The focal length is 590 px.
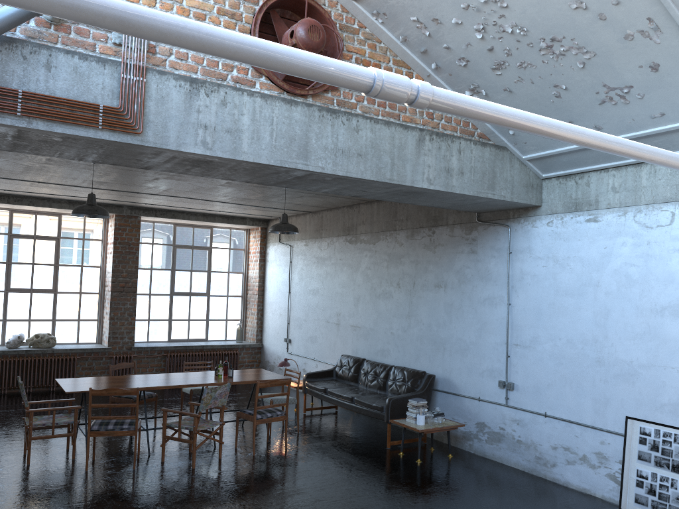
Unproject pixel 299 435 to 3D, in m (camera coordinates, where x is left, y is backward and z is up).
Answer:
(0.62, -9.02, -2.77)

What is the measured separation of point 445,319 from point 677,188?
381 centimetres

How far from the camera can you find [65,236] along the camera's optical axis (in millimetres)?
12936

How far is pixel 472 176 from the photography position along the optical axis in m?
6.93

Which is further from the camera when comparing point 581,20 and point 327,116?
point 327,116

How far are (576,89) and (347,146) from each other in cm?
235

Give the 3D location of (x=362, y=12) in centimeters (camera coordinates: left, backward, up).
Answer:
(-24, -612, 251)

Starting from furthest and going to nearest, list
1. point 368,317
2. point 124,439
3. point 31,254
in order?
1. point 31,254
2. point 368,317
3. point 124,439

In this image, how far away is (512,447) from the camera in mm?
7755

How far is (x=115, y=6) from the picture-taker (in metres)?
1.75

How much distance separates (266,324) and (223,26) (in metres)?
9.68

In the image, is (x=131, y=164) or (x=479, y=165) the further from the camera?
(x=479, y=165)

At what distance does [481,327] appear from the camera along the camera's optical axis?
836 cm

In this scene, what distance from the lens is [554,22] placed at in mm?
5232

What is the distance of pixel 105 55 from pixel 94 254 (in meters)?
9.24

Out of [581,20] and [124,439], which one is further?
[124,439]

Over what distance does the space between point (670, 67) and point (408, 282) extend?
5.38 meters

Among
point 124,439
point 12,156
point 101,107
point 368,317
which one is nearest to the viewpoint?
point 101,107

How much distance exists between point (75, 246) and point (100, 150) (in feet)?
28.7

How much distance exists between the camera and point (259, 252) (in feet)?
47.7

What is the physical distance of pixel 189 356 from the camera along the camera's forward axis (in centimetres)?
1340

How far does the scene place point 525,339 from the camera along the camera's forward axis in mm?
7681

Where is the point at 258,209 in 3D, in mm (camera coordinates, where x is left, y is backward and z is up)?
(1756, -12710, 967)
